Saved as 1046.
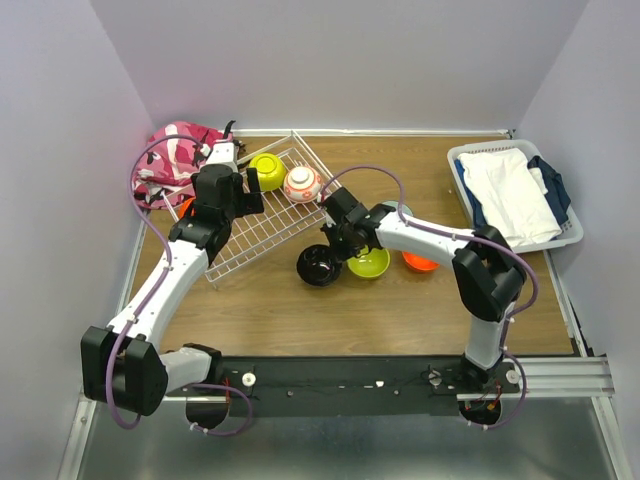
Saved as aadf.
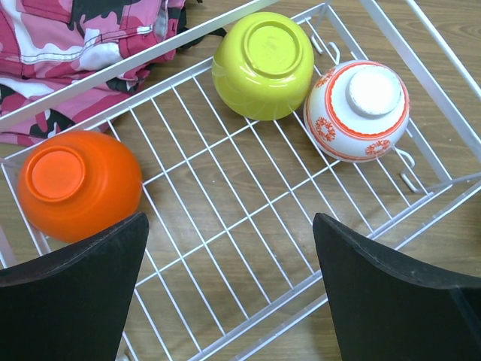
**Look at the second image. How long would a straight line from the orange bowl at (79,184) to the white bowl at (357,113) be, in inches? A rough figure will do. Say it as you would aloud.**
ten inches

